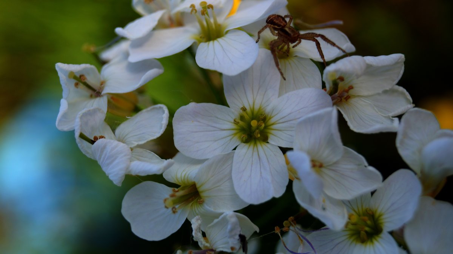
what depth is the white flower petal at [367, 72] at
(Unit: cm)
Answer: 6.4
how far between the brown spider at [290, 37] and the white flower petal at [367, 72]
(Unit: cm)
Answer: 0.9
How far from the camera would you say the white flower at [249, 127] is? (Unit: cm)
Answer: 6.3
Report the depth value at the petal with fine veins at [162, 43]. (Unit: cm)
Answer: 6.9
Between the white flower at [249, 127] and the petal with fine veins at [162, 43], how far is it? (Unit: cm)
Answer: 1.5
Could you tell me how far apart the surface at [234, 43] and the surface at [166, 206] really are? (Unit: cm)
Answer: 1.9
